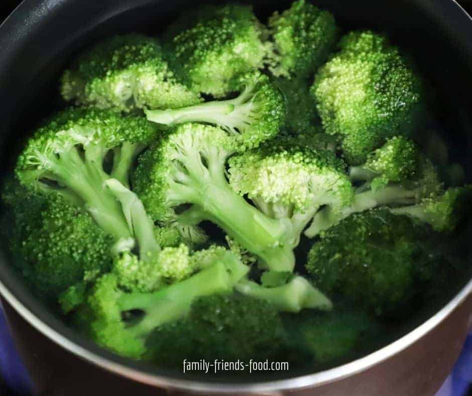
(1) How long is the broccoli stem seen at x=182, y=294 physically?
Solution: Around 0.049 metres
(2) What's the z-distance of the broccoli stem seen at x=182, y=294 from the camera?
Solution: Around 0.331 metres
